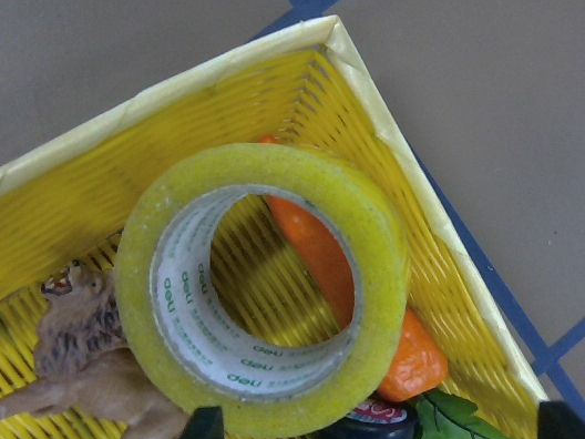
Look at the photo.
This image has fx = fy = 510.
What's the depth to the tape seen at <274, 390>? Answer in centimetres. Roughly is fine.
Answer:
Depth: 19 centimetres.
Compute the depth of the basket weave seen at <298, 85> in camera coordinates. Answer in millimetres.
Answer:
218 millimetres or so.
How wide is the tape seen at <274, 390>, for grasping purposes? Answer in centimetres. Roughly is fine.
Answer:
Somewhere near 11 centimetres.
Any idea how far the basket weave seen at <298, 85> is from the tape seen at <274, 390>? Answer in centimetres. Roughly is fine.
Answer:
My estimate is 12 centimetres.
